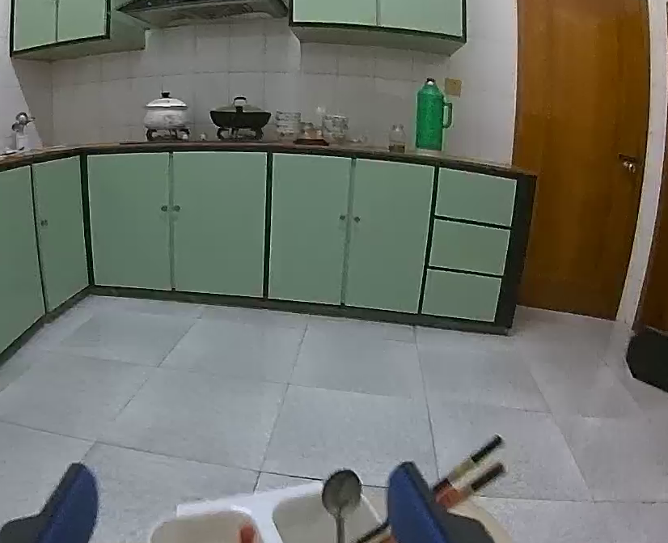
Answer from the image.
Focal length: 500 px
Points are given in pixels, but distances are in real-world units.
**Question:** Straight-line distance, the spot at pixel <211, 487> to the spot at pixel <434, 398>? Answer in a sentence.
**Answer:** Going straight from the spot at pixel <211, 487> to the spot at pixel <434, 398> covers 0.88 m.

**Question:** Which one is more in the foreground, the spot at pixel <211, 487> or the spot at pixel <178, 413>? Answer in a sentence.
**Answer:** Of the two, the spot at pixel <211, 487> and the spot at pixel <178, 413>, the one nearest the camera is the spot at pixel <211, 487>.

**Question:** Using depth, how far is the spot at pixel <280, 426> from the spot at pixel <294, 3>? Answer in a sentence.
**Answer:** Taking depth into account, the spot at pixel <280, 426> and the spot at pixel <294, 3> are 1.80 m apart.

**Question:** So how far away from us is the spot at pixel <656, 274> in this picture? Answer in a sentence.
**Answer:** The spot at pixel <656, 274> has a depth from the camera of 2.54 m.

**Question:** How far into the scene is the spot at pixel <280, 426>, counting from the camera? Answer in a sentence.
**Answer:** From where the picture was taken, the spot at pixel <280, 426> is about 1.45 m away.

